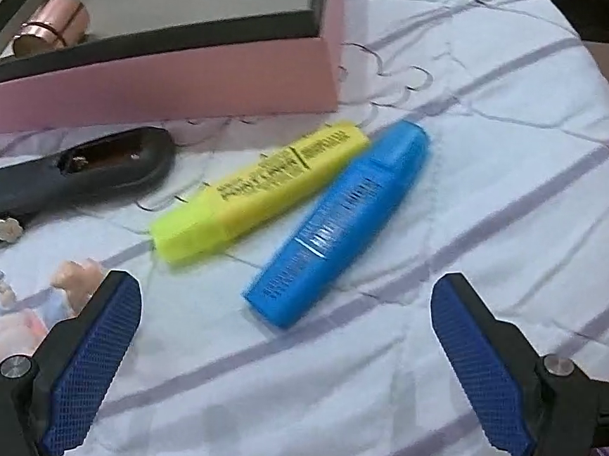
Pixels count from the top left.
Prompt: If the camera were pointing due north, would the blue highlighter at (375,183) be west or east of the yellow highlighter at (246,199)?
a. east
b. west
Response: a

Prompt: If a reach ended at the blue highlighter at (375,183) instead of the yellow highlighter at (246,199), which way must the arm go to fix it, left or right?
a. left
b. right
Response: a

